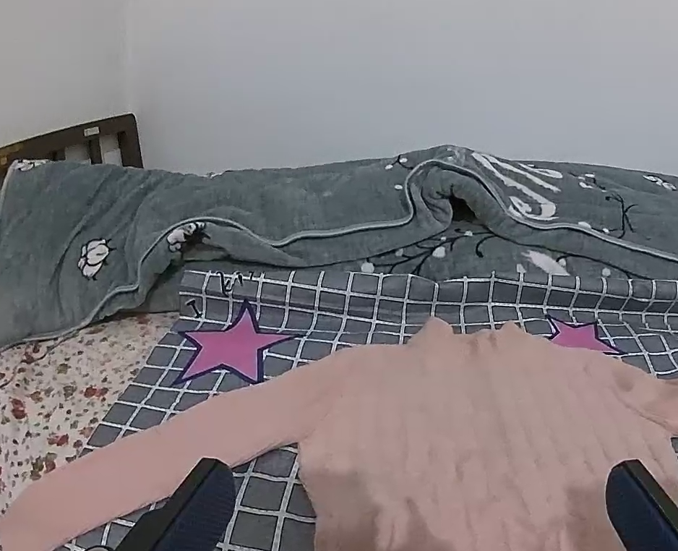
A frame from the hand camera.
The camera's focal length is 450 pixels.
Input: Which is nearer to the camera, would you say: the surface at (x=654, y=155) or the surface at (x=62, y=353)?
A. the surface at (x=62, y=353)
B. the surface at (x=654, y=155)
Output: A.
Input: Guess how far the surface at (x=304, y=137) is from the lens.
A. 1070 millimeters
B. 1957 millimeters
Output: A.
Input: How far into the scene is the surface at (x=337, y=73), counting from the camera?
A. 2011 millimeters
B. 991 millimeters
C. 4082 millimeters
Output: B.
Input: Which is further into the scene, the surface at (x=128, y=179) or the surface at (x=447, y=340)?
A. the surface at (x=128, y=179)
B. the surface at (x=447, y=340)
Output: A.
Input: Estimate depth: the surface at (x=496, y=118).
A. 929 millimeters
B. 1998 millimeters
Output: A.
